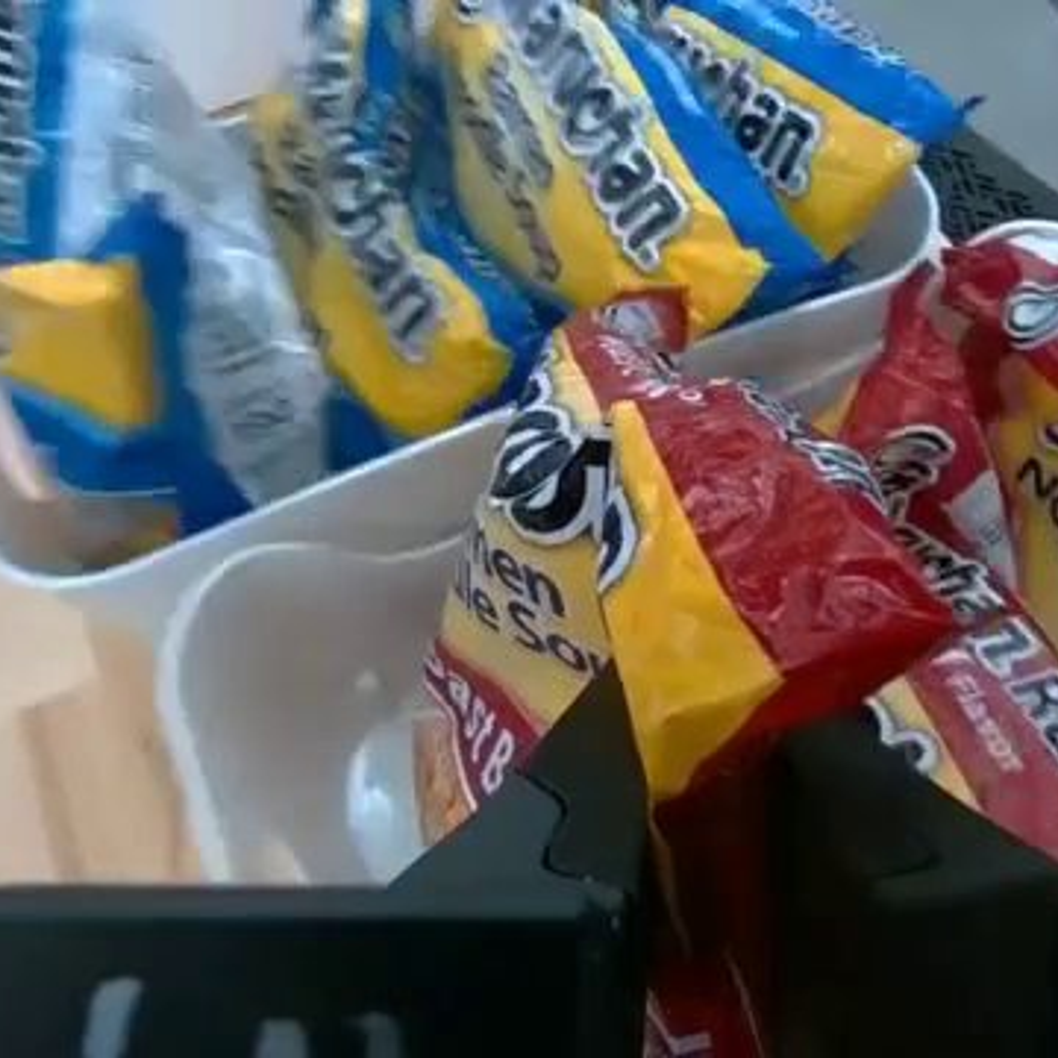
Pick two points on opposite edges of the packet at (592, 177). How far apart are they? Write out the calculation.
Real size ≈ 4.9 cm
Edge pixels: (495, 251), (697, 99)
Size in pixels = √((697 − 495)² + (251 − 99)²) = 253 px
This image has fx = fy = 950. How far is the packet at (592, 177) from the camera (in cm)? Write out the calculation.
Depth = focal length × real size / size in pixels = 950 × 4.9 / 253 = 18.4 cm
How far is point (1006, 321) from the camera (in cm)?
16.0
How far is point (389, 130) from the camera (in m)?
0.203
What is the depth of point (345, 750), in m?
0.218
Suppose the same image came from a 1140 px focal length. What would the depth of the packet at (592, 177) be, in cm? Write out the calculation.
Depth = focal length × real size / size in pixels = 1140 × 4.9 / 253 = 22.1 cm
